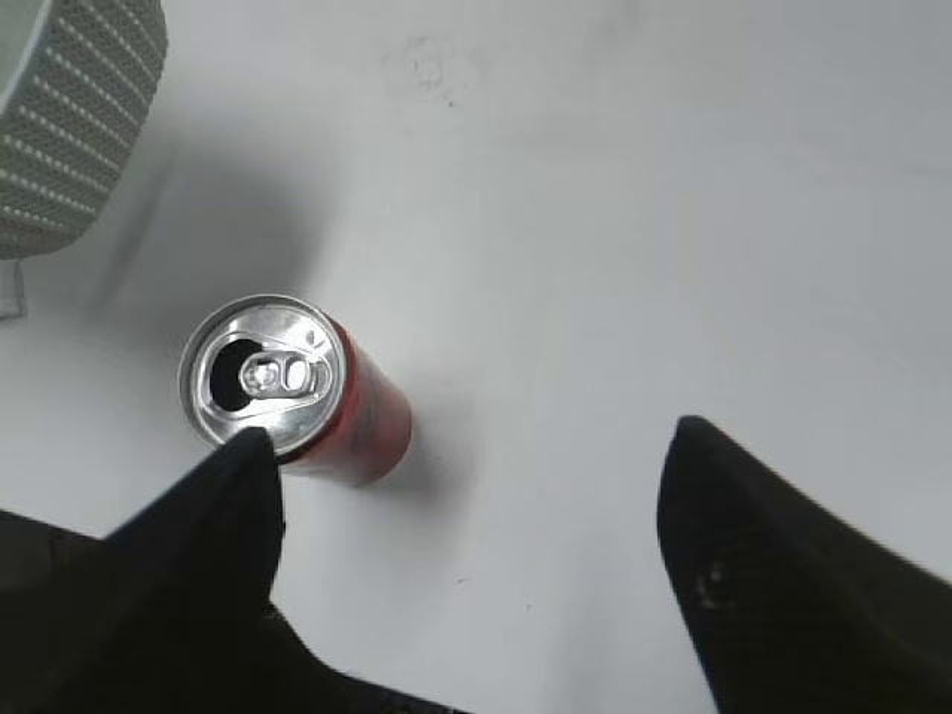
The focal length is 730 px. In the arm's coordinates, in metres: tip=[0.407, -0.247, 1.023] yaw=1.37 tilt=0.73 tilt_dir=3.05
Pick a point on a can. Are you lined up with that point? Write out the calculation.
Can: at (365, 424)
Going straight down, the gripper lands at: (512, 530)
Gap right in the picture ≈ -0.050 m
Gap up in the picture ≈ 0.034 m
Picture right, in the arm's axes = (cos(yaw), sin(yaw)) = (cos(1.37), sin(1.37)) = (0.199, 0.980)
Picture up, in the arm's axes = (-sin(yaw), cos(yaw)) = (-0.980, 0.199)
Move = gap right × picture right + gap up × picture up = -0.050 × (0.199, 0.980) + 0.034 × (-0.980, 0.199) = (-0.043, -0.042) m
New position = tip + move = (0.407, -0.247) + (-0.043, -0.042) = (0.364, -0.289) m
Length of the move = √((-0.043)² + (-0.042)²) = 0.060 m
Lined up (within 0.02 m)? 0.060 ≥ 0.02, so no
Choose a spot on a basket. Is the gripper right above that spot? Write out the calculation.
Basket: at (75, 121)
Going straight down, the gripper lands at: (512, 530)
Gap right in the picture ≈ -0.145 m
Gap up in the picture ≈ 0.134 m
Picture right, in the arm's axes = (cos(yaw), sin(yaw)) = (cos(1.37), sin(1.37)) = (0.199, 0.980)
Picture up, in the arm's axes = (-sin(yaw), cos(yaw)) = (-0.980, 0.199)
Move = gap right × picture right + gap up × picture up = -0.145 × (0.199, 0.980) + 0.134 × (-0.980, 0.199) = (-0.160, -0.115) m
New position = tip + move = (0.407, -0.247) + (-0.160, -0.115) = (0.247, -0.362) m
Length of the move = √((-0.160)² + (-0.115)²) = 0.197 m
Lined up (within 0.02 m)? 0.197 ≥ 0.02, so no
